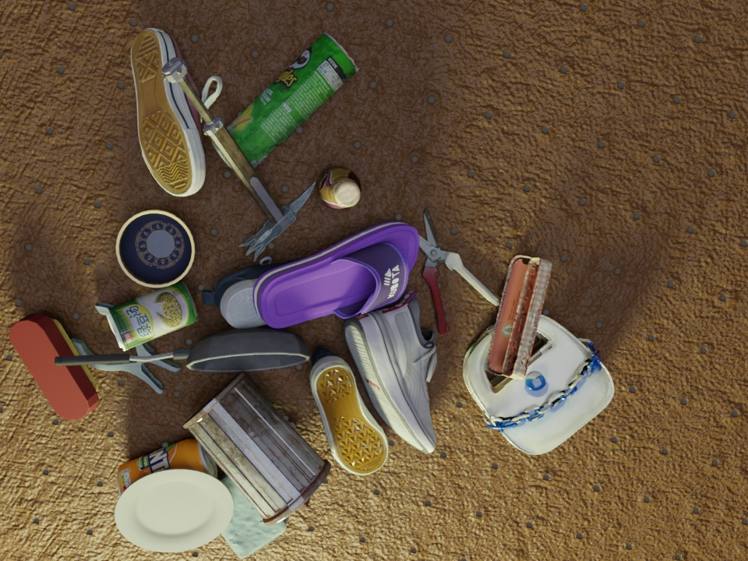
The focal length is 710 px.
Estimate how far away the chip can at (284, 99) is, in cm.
100.8
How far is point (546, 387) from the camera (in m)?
1.048
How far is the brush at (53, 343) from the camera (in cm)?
107.9
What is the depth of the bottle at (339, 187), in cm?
98.6
